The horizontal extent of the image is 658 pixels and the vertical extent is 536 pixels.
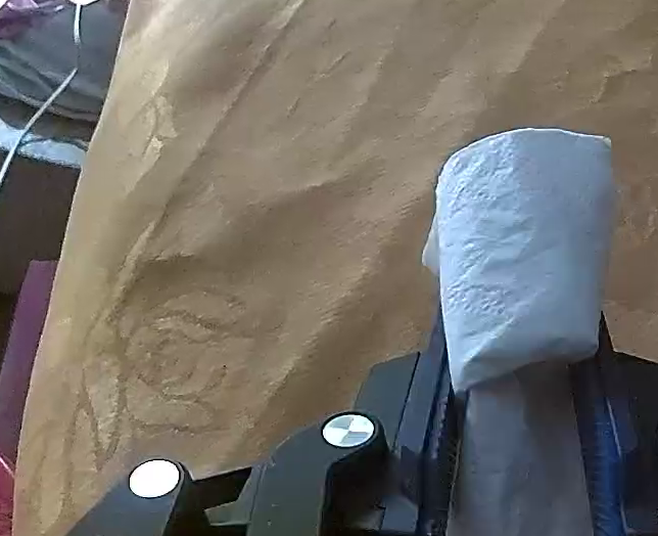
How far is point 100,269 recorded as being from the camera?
0.515 feet

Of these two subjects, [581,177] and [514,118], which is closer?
[581,177]

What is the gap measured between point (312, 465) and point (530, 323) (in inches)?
1.51

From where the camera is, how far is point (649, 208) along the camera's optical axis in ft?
0.452

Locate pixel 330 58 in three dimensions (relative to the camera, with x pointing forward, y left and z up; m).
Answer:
(0.182, 0.001, 0.061)

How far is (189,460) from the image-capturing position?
124 mm

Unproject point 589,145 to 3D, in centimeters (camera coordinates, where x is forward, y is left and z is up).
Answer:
(10.4, -4.6, 2.1)

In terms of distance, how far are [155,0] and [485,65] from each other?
0.167 meters

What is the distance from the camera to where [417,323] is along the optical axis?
0.133 m

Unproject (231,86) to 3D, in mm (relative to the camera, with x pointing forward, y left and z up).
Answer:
(180, 30, 51)

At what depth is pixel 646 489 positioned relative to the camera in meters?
0.070

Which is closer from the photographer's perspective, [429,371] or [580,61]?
[429,371]

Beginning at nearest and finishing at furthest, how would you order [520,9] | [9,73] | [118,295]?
[118,295] < [520,9] < [9,73]

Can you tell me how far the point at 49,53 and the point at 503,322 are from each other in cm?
64.8

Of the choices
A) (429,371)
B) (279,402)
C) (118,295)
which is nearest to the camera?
(429,371)

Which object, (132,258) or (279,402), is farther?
(132,258)

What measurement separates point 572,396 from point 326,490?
42 millimetres

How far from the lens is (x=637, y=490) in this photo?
0.070 metres

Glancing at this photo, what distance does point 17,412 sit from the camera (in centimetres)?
40.2

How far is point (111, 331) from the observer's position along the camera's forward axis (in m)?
0.143

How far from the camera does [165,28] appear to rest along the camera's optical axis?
0.699 feet

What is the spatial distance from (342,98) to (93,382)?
100 mm

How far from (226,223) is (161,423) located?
0.051 m
